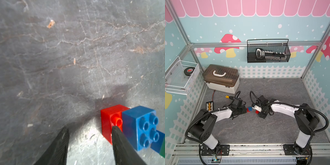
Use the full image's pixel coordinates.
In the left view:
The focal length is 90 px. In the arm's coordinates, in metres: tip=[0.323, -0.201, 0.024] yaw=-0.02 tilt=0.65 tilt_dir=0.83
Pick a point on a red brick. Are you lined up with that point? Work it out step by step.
Red brick: pixel (106, 121)
Where the gripper would land if it went straight down: (84, 127)
Error right in the image ≈ 0.023 m
Error up in the image ≈ 0.006 m
Image right, in the arm's axes = (cos(yaw), sin(yaw)) = (cos(-0.02), sin(-0.02)) = (1.000, -0.020)
Image up, in the arm's axes = (-sin(yaw), cos(yaw)) = (0.020, 1.000)
Move = error right × image right + error up × image up = 0.023 × (1.000, -0.020) + 0.006 × (0.020, 1.000) = (0.023, 0.006) m
New position = tip + move = (0.323, -0.201) + (0.023, 0.006) = (0.346, -0.195) m
Length of the move = √(0.023² + 0.006²) = 0.024 m
Lined up (within 0.02 m)? 0.024 ≥ 0.02, so no
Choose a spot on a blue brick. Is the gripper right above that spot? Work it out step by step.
Blue brick: pixel (140, 125)
Where the gripper would land if it went straight down: (84, 127)
Error right in the image ≈ 0.045 m
Error up in the image ≈ 0.008 m
Image right, in the arm's axes = (cos(yaw), sin(yaw)) = (cos(-0.02), sin(-0.02)) = (1.000, -0.020)
Image up, in the arm's axes = (-sin(yaw), cos(yaw)) = (0.020, 1.000)
Move = error right × image right + error up × image up = 0.045 × (1.000, -0.020) + 0.008 × (0.020, 1.000) = (0.045, 0.007) m
New position = tip + move = (0.323, -0.201) + (0.045, 0.007) = (0.368, -0.194) m
Length of the move = √(0.045² + 0.007²) = 0.046 m
Lined up (within 0.02 m)? 0.046 ≥ 0.02, so no
